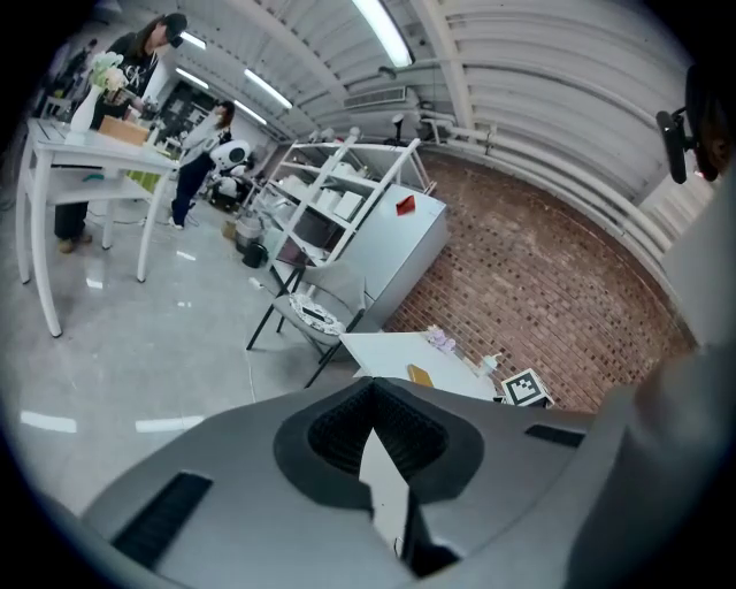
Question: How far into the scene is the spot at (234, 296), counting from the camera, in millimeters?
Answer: Approximately 1291 millimeters.

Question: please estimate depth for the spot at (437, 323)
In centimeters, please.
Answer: Roughly 157.6 centimeters.

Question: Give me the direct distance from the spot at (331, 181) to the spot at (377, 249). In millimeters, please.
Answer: That's roughly 1400 millimeters.

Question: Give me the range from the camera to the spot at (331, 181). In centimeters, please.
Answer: About 198.3 centimeters.

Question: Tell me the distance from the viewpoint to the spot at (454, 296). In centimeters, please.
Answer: 153.8 centimeters from the camera.

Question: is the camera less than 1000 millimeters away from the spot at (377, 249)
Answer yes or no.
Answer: No.

